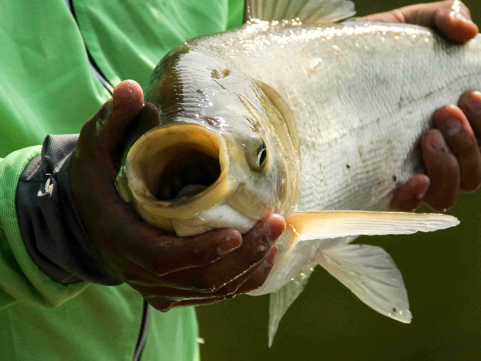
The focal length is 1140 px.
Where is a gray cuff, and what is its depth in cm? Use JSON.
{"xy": [57, 218], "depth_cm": 72.7}
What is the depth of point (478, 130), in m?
1.006
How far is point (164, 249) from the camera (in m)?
0.682
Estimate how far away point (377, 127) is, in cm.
93.7
